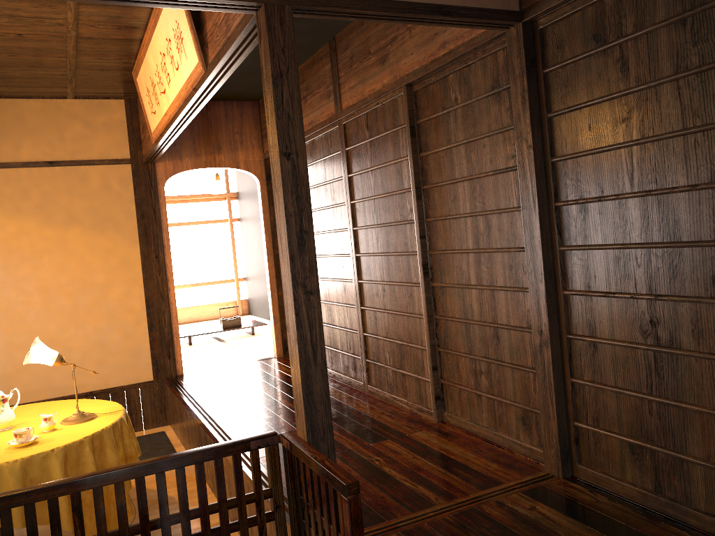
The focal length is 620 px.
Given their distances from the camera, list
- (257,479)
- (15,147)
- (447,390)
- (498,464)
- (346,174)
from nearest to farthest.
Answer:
(257,479) → (498,464) → (447,390) → (346,174) → (15,147)

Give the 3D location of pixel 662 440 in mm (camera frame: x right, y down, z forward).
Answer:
(1141, 712, 2318)

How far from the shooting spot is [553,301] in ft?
8.93

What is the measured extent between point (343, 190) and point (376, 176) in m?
0.56

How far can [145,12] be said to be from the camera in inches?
146

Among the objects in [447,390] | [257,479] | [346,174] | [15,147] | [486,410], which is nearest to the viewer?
[257,479]

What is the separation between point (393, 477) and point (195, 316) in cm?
766

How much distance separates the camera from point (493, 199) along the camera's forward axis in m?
3.09

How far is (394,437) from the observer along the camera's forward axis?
3.47m

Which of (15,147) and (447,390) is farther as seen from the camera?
(15,147)

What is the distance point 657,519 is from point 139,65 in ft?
13.8

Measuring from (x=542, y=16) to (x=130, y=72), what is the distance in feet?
11.3

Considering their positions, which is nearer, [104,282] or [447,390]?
[447,390]

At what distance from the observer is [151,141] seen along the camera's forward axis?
510 centimetres

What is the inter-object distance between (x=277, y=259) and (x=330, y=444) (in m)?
4.08

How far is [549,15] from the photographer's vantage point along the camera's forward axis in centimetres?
260

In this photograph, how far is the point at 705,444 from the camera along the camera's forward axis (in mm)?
2158

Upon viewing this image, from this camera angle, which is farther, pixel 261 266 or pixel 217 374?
pixel 261 266

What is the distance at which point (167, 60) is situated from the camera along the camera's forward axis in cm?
370

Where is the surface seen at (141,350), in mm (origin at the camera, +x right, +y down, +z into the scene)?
(-1982, 917, 5676)

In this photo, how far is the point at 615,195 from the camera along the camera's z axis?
93.9 inches

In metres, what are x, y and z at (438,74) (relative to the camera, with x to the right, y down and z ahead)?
(0.44, -0.96, 3.38)

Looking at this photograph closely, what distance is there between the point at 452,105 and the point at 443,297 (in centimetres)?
108
